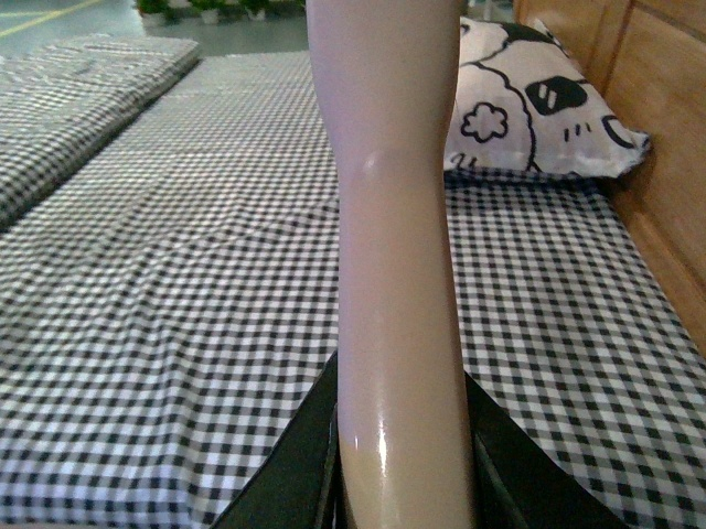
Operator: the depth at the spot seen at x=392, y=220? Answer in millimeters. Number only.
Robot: 91
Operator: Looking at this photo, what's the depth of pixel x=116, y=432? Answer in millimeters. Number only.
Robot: 434
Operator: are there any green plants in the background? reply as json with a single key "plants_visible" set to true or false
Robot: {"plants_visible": true}
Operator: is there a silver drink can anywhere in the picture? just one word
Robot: no
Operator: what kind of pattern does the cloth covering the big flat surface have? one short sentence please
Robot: it has a small black and white checked pattern.
